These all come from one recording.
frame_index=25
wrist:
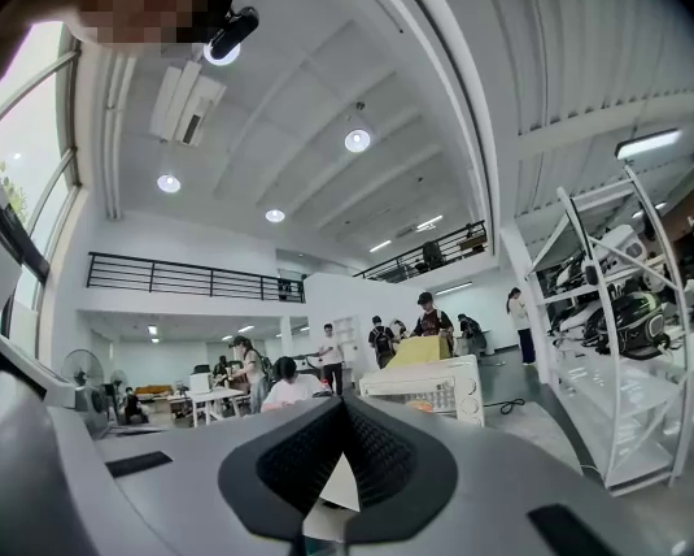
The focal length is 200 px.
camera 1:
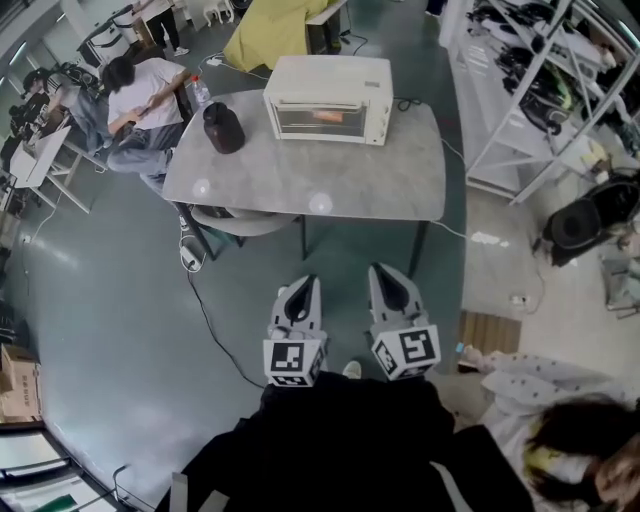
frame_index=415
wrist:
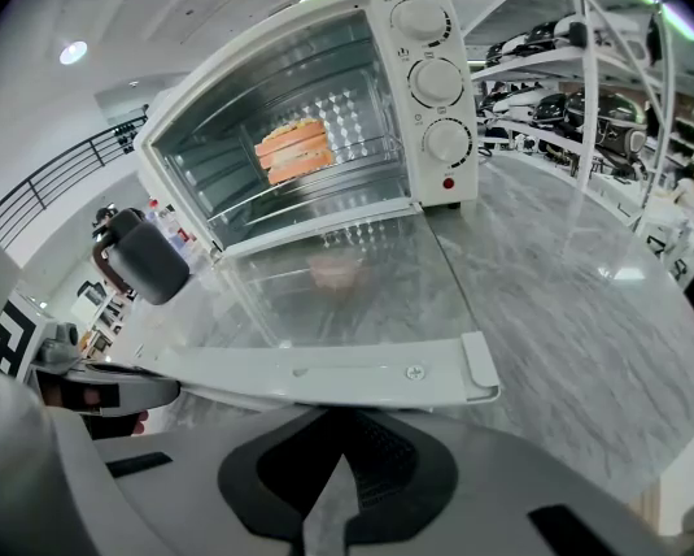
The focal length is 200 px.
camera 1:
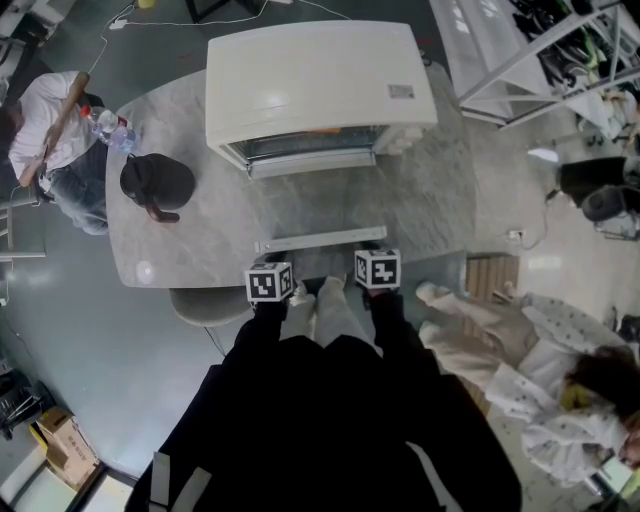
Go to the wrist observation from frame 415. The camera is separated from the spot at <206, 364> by 0.12 m.
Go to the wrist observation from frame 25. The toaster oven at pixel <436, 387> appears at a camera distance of 0.55 m.
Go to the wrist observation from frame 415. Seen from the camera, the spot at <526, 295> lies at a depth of 0.12 m.
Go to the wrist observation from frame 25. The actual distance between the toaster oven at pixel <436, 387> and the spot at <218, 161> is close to 5.51 m.
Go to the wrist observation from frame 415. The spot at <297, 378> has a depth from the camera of 0.10 m.
